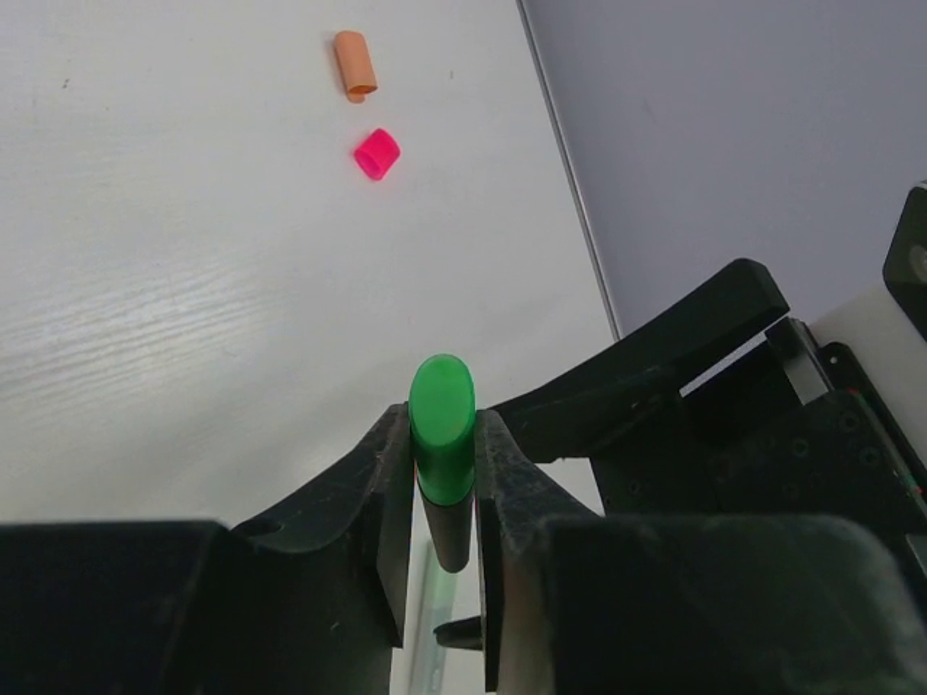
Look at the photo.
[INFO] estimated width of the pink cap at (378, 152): 33 mm
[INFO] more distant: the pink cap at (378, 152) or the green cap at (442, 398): the pink cap
